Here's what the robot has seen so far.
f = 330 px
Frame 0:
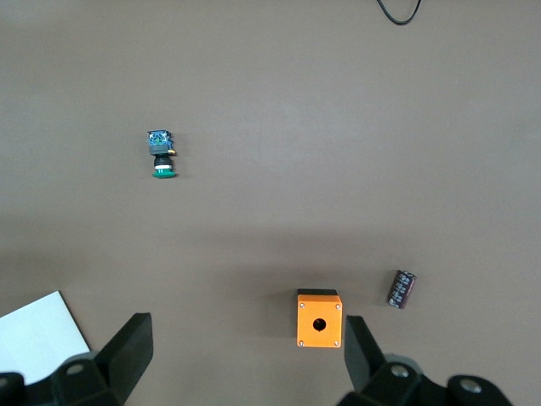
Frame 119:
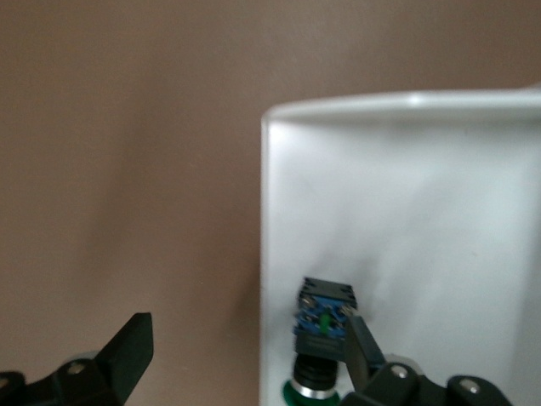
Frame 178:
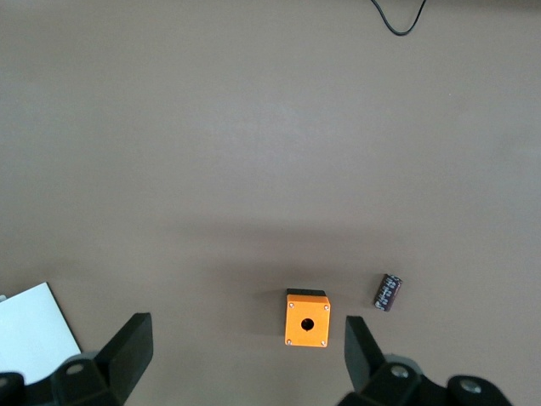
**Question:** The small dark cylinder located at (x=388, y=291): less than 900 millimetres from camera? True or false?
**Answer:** True.

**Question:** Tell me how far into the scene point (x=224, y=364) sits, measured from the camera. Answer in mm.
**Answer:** Somewhere near 628 millimetres.

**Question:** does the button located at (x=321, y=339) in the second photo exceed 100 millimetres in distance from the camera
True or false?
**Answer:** True.

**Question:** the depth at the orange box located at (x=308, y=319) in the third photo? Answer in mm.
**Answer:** About 568 millimetres from the camera.

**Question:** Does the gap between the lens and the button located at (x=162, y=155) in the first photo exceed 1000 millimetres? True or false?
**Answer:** False.

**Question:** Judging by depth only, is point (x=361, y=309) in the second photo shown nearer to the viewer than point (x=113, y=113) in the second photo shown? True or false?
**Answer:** True.

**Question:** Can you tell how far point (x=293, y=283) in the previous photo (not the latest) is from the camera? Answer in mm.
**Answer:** About 240 millimetres from the camera.

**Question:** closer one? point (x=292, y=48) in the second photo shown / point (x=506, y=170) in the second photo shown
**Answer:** Point (x=506, y=170) in the second photo shown, by the look of it.

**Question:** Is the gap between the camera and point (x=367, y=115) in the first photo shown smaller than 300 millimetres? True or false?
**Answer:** False.

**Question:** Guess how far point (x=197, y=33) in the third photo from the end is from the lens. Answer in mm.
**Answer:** About 569 millimetres.

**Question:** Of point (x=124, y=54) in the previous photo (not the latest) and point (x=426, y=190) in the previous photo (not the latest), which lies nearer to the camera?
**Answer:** Point (x=426, y=190) in the previous photo (not the latest) is in front.

